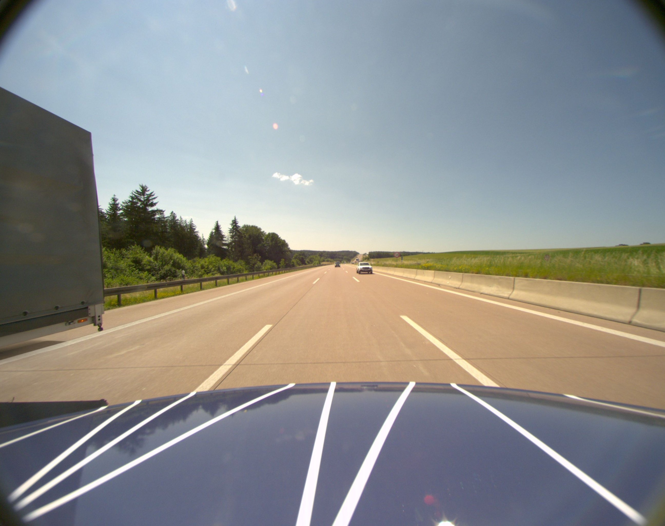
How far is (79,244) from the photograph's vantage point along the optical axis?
285cm

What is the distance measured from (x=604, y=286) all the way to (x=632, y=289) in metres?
0.53

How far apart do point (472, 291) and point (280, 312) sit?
882 centimetres

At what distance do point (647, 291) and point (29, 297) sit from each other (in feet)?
33.6

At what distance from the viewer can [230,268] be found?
68786mm

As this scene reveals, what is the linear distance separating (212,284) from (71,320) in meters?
19.5

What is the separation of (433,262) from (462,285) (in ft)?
27.1

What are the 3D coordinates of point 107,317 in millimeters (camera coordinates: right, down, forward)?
(-3043, 693, 3147)

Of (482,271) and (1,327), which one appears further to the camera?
(482,271)

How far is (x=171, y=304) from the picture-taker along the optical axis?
1046 cm

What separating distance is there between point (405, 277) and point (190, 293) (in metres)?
17.2

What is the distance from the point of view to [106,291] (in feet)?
10.3

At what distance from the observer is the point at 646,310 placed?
492 centimetres

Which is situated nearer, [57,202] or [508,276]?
[57,202]

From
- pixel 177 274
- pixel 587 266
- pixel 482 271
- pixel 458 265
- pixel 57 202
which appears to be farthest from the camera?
pixel 177 274

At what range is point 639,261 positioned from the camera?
523 centimetres

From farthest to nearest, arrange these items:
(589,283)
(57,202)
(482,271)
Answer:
(482,271)
(589,283)
(57,202)

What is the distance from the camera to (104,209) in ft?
10.3

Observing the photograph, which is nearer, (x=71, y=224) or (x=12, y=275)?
(x=12, y=275)

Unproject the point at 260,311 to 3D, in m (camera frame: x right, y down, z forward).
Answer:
(-2.63, 1.63, 8.36)

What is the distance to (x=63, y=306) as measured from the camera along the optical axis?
2.63 meters

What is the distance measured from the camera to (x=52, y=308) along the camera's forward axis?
2.54 metres

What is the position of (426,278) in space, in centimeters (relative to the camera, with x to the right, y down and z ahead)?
(669, 96, 1689)
